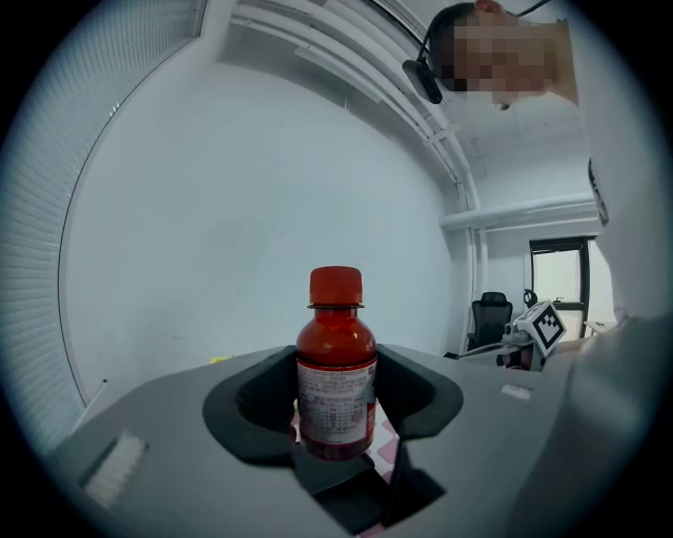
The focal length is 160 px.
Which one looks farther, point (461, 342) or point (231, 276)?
point (461, 342)

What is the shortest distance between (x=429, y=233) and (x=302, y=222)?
1.49 meters

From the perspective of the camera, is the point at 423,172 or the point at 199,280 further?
the point at 423,172

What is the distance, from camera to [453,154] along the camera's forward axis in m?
1.54

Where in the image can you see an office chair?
(491, 314)

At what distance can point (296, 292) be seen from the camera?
0.72 m

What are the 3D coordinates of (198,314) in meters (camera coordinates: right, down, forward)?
(-0.521, 0.175, 0.472)

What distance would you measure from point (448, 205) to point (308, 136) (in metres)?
2.22

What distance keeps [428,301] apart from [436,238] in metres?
0.78

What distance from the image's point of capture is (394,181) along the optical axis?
1.24m

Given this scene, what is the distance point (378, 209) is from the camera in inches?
42.71

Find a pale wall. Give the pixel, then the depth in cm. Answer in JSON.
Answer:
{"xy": [241, 190], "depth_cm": 57.5}

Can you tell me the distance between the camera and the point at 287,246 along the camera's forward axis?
702 millimetres

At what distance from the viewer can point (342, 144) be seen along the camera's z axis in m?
0.91

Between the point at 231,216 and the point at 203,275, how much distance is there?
0.26 metres

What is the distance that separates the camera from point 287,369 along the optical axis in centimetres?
8.6

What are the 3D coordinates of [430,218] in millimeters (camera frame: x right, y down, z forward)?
(1091, -588, 1654)

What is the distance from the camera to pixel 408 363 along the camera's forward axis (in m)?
0.07

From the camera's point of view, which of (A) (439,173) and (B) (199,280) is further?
(A) (439,173)
